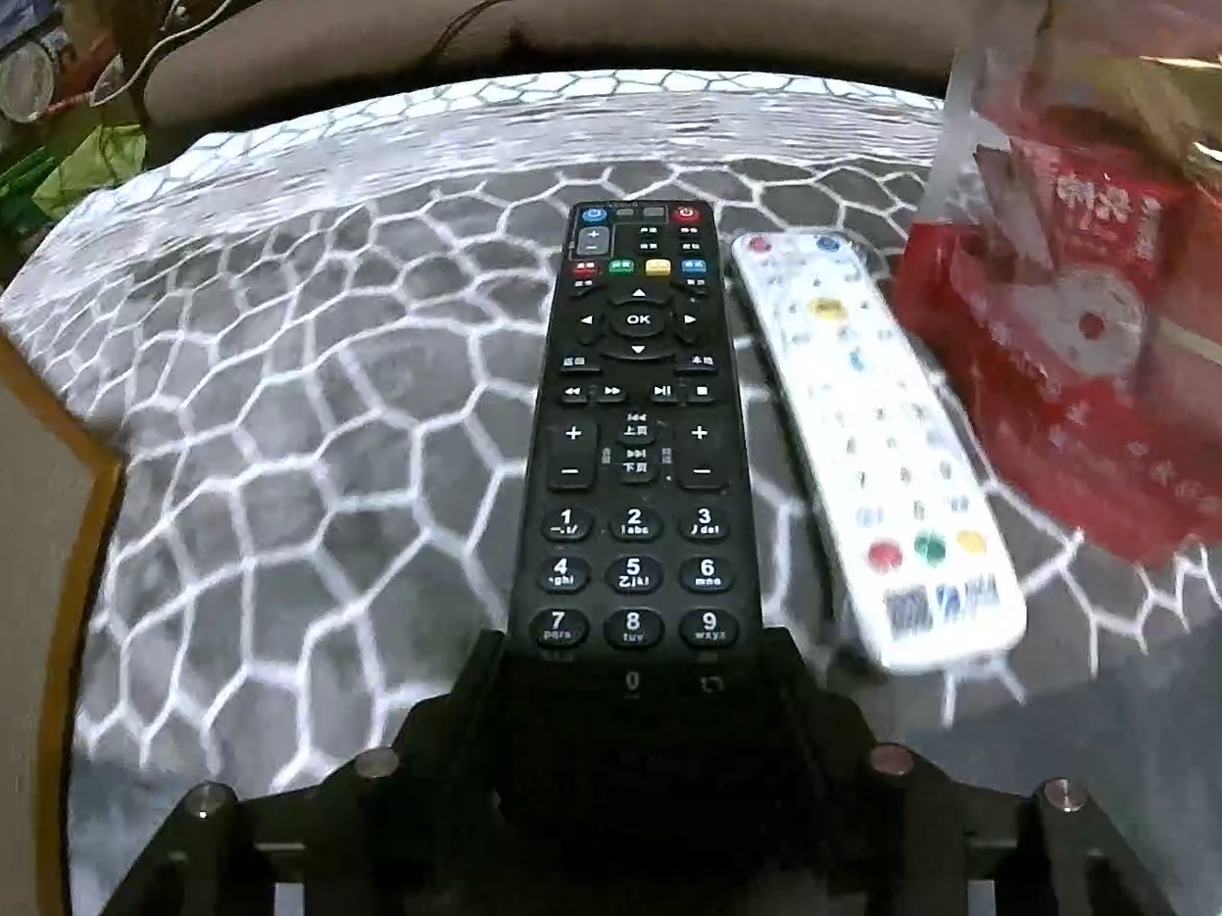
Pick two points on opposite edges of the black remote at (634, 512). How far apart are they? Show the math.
Actual size ~ 4.8 cm
Edges: (525, 512), (752, 512)
Size in pixels = 752 - 525 = 227 px
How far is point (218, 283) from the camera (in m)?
0.203
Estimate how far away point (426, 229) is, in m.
0.212
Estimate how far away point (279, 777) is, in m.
0.109
